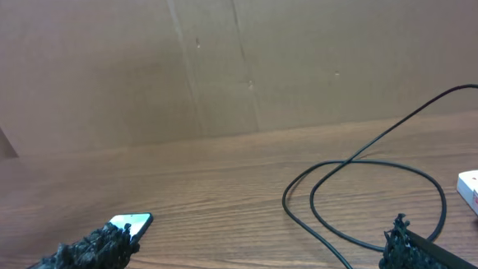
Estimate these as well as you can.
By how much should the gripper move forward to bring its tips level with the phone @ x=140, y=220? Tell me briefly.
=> Estimated 25.6 cm.
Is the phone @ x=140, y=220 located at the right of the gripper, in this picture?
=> no
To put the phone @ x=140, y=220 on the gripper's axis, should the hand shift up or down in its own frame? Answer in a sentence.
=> It's down.
